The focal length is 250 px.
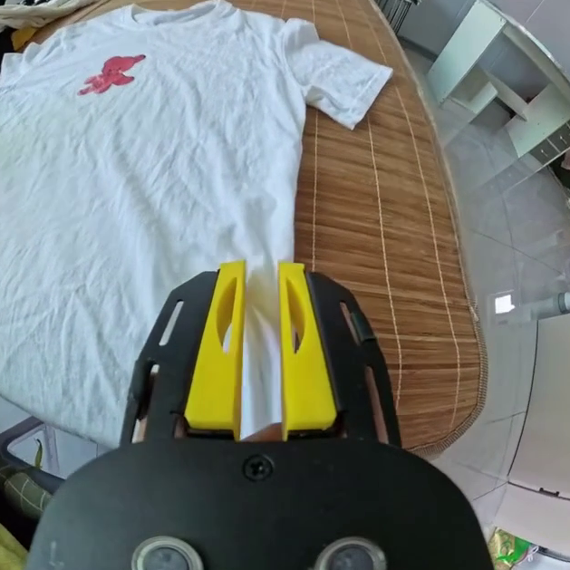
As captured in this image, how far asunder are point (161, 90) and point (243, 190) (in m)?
0.185

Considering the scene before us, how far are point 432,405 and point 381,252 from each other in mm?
135

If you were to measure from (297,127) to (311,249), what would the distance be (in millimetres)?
132

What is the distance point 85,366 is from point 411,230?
0.296 meters

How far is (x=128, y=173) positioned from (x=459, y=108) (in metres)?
1.903

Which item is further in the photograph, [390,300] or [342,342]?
[390,300]

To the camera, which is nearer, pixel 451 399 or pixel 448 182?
pixel 451 399

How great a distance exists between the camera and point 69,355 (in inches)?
5.11

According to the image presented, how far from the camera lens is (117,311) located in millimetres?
147

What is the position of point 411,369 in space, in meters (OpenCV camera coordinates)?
(0.097, 0.063, 0.175)

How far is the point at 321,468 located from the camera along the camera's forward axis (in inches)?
1.83

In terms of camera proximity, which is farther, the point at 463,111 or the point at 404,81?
the point at 463,111

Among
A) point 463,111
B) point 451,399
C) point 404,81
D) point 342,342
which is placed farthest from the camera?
point 463,111

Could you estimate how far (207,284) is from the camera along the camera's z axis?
100 mm

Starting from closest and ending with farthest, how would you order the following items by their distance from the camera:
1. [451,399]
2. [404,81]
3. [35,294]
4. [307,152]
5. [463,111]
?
[35,294]
[451,399]
[307,152]
[404,81]
[463,111]

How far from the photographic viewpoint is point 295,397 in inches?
2.62

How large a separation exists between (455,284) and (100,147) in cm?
37.7

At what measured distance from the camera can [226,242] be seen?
179 mm

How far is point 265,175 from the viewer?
20.5 cm

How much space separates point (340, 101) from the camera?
258mm

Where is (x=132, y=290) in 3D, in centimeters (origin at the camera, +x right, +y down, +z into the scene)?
(-10.3, 0.4, 15.4)

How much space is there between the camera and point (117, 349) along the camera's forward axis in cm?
14.0

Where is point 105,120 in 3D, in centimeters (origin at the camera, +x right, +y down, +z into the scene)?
(-19.3, -18.1, 19.9)
